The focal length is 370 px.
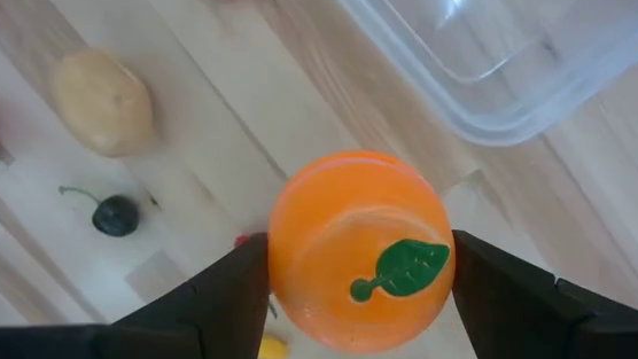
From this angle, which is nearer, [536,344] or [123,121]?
[536,344]

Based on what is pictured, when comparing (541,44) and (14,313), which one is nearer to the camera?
(541,44)

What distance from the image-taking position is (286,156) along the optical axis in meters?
0.212

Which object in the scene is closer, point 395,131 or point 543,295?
point 543,295

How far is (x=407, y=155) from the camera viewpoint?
202mm

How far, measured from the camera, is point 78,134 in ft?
0.627

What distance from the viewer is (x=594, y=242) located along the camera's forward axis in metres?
0.199

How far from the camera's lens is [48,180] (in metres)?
0.236

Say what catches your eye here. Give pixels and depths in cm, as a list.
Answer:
- toy orange [357,249]: 8.6 cm

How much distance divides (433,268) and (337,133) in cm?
12.8

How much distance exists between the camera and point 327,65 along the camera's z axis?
19.7 centimetres

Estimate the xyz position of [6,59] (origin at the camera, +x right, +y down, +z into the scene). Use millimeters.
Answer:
(-184, -71, 220)

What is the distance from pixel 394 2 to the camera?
0.604ft

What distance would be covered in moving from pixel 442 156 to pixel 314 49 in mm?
88

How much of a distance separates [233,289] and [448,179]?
0.158m

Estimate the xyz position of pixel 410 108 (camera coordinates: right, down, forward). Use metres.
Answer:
(0.048, -0.037, 0.196)

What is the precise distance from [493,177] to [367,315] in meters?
0.142

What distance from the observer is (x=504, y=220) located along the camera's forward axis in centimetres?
20.3
